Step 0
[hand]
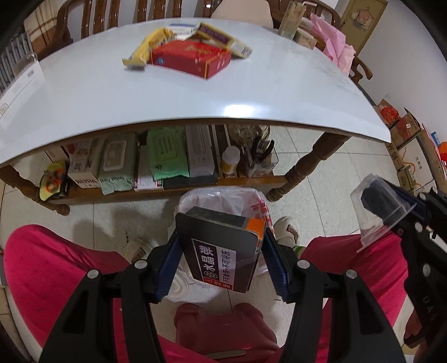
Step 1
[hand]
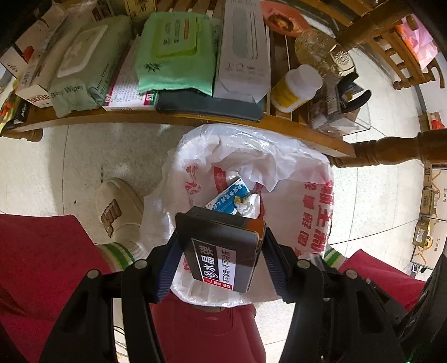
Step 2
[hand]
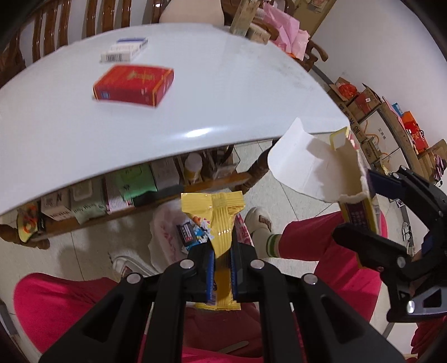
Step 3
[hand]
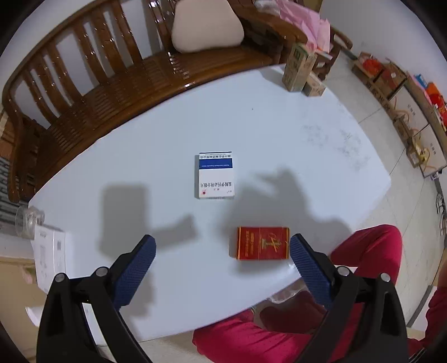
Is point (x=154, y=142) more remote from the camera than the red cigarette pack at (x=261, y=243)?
yes
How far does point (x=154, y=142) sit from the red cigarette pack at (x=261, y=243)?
29.2 centimeters
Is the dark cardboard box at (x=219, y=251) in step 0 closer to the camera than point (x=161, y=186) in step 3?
yes
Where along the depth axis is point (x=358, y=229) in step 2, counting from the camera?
7.0 centimeters
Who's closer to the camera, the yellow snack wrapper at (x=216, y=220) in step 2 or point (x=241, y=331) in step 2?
the yellow snack wrapper at (x=216, y=220) in step 2
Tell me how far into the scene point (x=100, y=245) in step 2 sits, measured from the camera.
50.4 centimeters
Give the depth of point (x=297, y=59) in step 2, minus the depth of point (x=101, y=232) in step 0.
39.8 centimeters
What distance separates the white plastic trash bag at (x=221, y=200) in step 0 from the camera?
45.0 centimeters
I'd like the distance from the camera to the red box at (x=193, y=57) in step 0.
14.3 centimeters
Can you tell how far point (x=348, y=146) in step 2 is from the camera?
8.7 centimeters
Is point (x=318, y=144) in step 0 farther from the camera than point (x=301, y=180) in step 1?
yes
